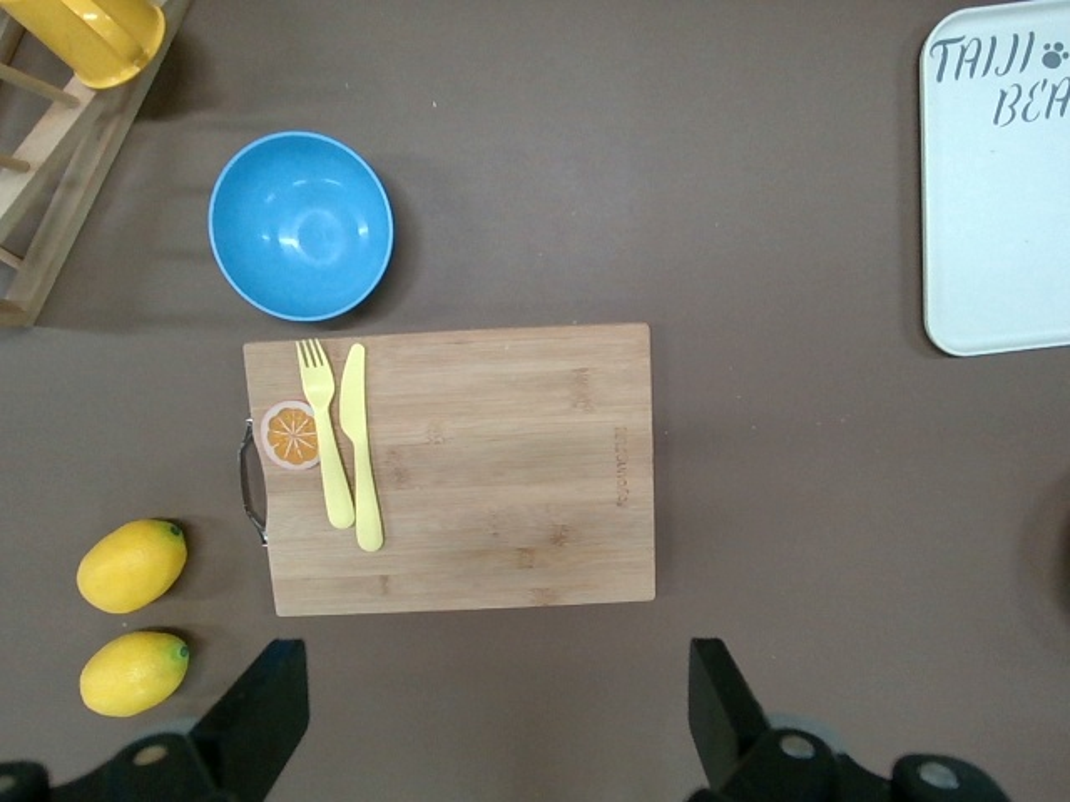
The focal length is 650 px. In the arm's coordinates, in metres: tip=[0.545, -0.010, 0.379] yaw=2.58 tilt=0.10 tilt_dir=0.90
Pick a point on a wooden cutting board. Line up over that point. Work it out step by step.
Wooden cutting board: at (510, 435)
Going straight down, the gripper lands at: (532, 400)
Gap right in the picture ≈ -0.018 m
Gap up in the picture ≈ -0.029 m
Picture right, in the arm's axes = (cos(yaw), sin(yaw)) = (cos(2.58), sin(2.58)) = (-0.846, 0.533)
Picture up, in the arm's axes = (-sin(yaw), cos(yaw)) = (-0.533, -0.846)
Move = gap right × picture right + gap up × picture up = -0.018 × (-0.846, 0.533) + (-0.029) × (-0.533, -0.846) = (0.031, 0.015) m
New position = tip + move = (0.545, -0.010) + (0.031, 0.015) = (0.576, 0.005) m
Distance to move = √(0.031² + 0.015²) = 0.034 m
Already lined up (within 0.02 m)? 0.034 ≥ 0.02, so no
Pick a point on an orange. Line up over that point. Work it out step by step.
Orange: at (288, 426)
Going straight down, the gripper lands at: (532, 400)
Gap right in the picture ≈ -0.200 m
Gap up in the picture ≈ -0.018 m
Picture right, in the arm's axes = (cos(yaw), sin(yaw)) = (cos(2.58), sin(2.58)) = (-0.846, 0.533)
Picture up, in the arm's axes = (-sin(yaw), cos(yaw)) = (-0.533, -0.846)
Move = gap right × picture right + gap up × picture up = -0.200 × (-0.846, 0.533) + (-0.018) × (-0.533, -0.846) = (0.179, -0.091) m
New position = tip + move = (0.545, -0.010) + (0.179, -0.091) = (0.724, -0.101) m
Distance to move = √(0.179² + (-0.091)²) = 0.201 m
Already lined up (within 0.02 m)? 0.201 ≥ 0.02, so no
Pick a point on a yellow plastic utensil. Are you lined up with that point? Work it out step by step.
Yellow plastic utensil: at (318, 380)
Going straight down, the gripper lands at: (532, 400)
Gap right in the picture ≈ -0.172 m
Gap up in the picture ≈ 0.020 m
Picture right, in the arm's axes = (cos(yaw), sin(yaw)) = (cos(2.58), sin(2.58)) = (-0.846, 0.533)
Picture up, in the arm's axes = (-sin(yaw), cos(yaw)) = (-0.533, -0.846)
Move = gap right × picture right + gap up × picture up = -0.172 × (-0.846, 0.533) + 0.020 × (-0.533, -0.846) = (0.135, -0.109) m
New position = tip + move = (0.545, -0.010) + (0.135, -0.109) = (0.680, -0.119) m
Distance to move = √(0.135² + (-0.109)²) = 0.174 m
Lined up (within 0.02 m)? 0.174 ≥ 0.02, so no
